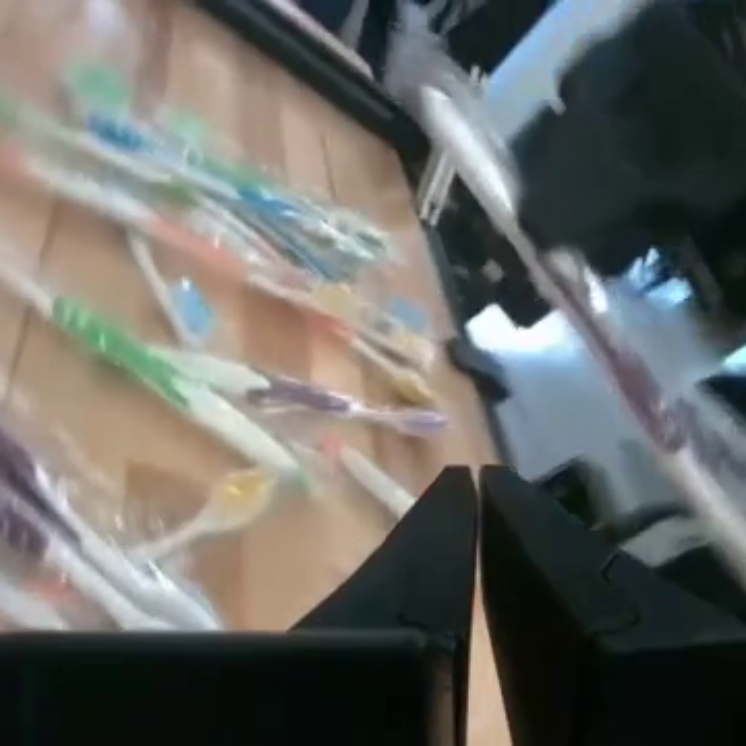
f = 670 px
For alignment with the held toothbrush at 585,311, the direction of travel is right.
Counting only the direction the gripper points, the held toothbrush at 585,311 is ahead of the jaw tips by 78 millimeters.
